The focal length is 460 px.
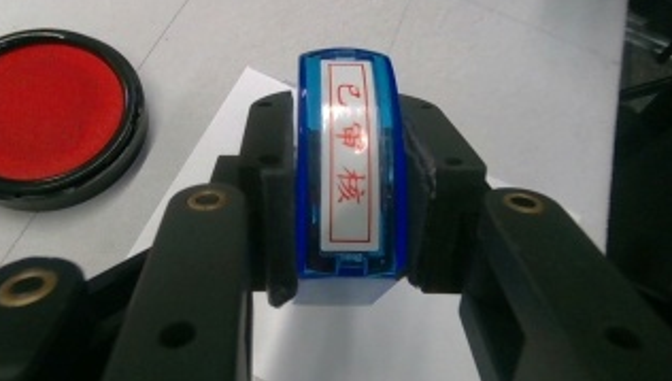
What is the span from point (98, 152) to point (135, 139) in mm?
13

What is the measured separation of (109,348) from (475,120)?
0.17m

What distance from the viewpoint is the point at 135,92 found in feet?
0.53

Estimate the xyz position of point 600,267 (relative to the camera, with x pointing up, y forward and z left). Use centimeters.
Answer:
(-1.1, 6.6, -3.7)

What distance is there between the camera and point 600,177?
20.2 centimetres

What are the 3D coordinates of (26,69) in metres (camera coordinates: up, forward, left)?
(0.044, 0.158, 0.112)

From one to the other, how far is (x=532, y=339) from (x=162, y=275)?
0.05m

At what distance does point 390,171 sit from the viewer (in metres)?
0.10

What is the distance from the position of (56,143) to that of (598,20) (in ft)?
0.84

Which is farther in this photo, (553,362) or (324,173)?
(324,173)

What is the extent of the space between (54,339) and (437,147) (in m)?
0.07

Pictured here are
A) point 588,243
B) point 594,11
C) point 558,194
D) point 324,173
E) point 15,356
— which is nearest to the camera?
point 15,356

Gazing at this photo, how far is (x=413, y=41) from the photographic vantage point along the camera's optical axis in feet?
0.70

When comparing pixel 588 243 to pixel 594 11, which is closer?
pixel 588 243

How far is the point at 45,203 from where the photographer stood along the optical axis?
147mm

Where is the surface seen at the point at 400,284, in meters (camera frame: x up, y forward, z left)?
(-0.033, 0.167, -0.023)

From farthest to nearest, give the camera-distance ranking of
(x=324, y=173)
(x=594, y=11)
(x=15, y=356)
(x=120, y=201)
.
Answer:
(x=594, y=11) → (x=120, y=201) → (x=324, y=173) → (x=15, y=356)

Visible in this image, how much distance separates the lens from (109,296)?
7.1 cm

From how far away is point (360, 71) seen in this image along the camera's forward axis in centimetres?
10.4

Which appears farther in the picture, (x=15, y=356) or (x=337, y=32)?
(x=337, y=32)

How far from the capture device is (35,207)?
14.7 centimetres

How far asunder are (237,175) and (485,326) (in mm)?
52

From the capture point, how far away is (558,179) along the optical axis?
0.647ft
